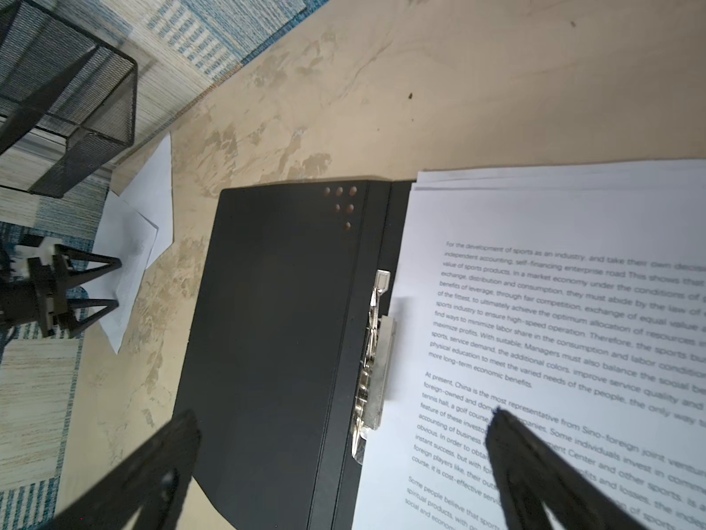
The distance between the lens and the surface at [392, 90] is 26.2 cm.
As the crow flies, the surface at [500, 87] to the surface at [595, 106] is 5.9 cm.
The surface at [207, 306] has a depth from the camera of 36.2 cm.
